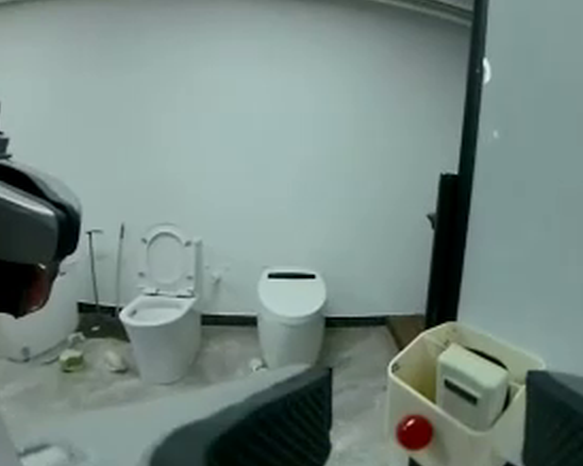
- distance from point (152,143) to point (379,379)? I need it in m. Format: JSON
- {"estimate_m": 2.18}
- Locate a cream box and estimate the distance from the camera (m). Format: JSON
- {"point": [460, 462], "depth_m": 0.21}
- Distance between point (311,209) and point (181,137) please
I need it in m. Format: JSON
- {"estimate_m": 1.06}
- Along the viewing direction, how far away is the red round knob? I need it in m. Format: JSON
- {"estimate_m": 0.23}
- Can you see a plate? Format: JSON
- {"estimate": false}
